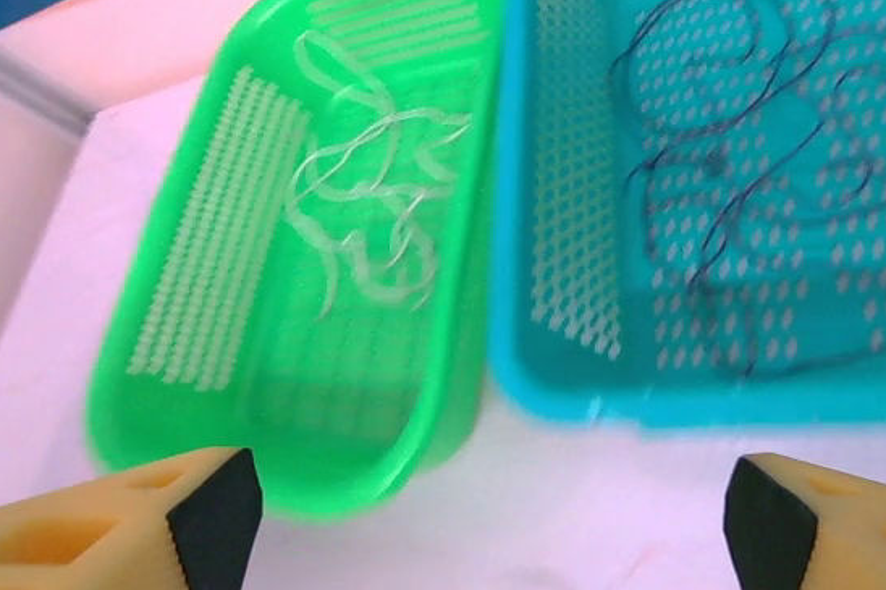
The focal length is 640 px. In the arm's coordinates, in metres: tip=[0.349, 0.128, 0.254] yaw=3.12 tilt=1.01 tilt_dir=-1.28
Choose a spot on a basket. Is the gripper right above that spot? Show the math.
Basket: pixel (750, 189)
Where the gripper would land: (725, 547)
Offset right in the picture ≈ 0.043 m
Offset up in the picture ≈ 0.177 m
Picture right, in the arm's axes = (cos(yaw), sin(yaw)) = (cos(3.12), sin(3.12)) = (-1.000, 0.022)
Picture up, in the arm's axes = (-sin(yaw), cos(yaw)) = (-0.022, -1.000)
Move = offset right · picture right + offset up · picture up = 0.043 · (-1.000, 0.022) + 0.177 · (-0.022, -1.000) = (-0.047, -0.176) m
Target = tip + move = (0.349, 0.128) + (-0.047, -0.176) = (0.302, -0.048) m
Length of the move = √((-0.047)² + (-0.176)²) = 0.182 m
Lined up (within 0.02 m)? 0.182 ≥ 0.02, so no
